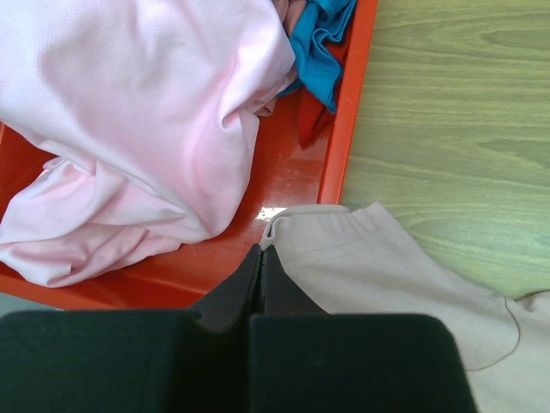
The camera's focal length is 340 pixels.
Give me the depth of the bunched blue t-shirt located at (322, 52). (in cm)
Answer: about 24.8 cm
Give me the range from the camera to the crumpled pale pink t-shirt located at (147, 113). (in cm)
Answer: about 21.2 cm
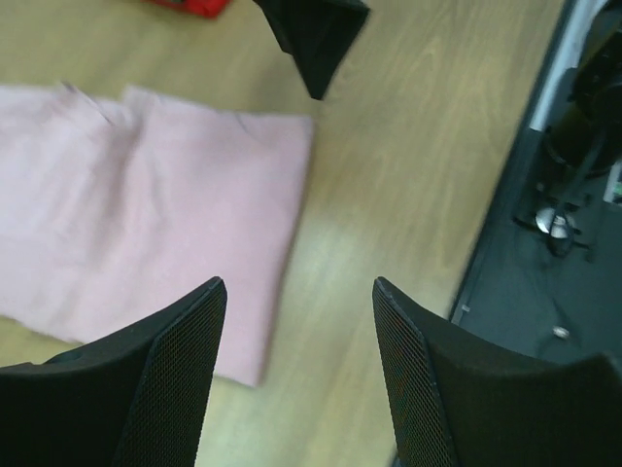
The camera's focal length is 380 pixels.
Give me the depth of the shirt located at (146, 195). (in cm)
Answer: about 39.3 cm
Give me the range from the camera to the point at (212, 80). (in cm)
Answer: about 44.5 cm
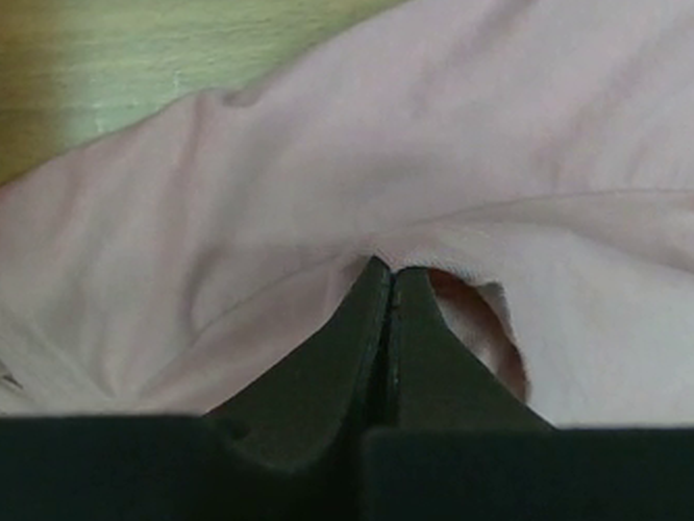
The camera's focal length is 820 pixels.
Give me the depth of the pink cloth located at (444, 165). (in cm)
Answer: about 25.8 cm
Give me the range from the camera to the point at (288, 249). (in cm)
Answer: about 25.3 cm
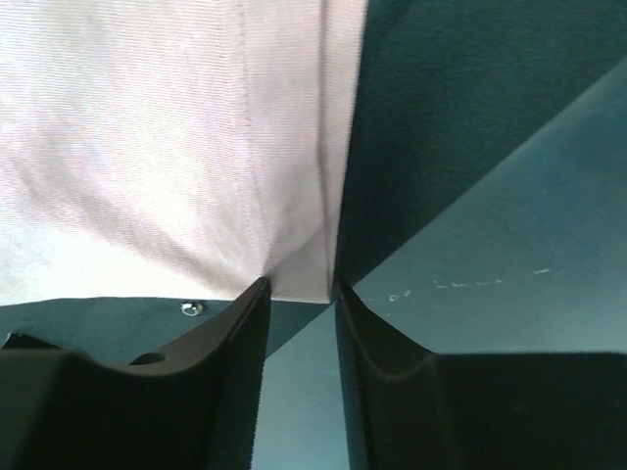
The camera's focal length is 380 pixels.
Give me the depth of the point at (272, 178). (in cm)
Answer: about 11.9 cm
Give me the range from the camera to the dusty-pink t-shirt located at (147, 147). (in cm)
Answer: about 11.3 cm
